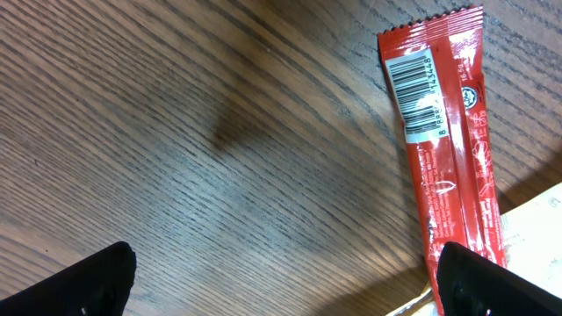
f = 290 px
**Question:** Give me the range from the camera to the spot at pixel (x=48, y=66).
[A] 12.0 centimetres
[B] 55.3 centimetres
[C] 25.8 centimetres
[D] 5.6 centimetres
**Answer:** A

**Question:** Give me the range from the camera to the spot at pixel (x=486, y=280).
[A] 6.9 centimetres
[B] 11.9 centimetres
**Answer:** A

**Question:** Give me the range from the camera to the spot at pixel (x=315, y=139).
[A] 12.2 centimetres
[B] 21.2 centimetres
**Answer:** A

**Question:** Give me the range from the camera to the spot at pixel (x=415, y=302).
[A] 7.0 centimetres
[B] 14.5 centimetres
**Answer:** B

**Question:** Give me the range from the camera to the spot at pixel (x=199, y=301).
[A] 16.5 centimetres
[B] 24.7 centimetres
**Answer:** A

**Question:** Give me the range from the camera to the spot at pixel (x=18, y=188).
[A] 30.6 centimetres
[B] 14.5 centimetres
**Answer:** B

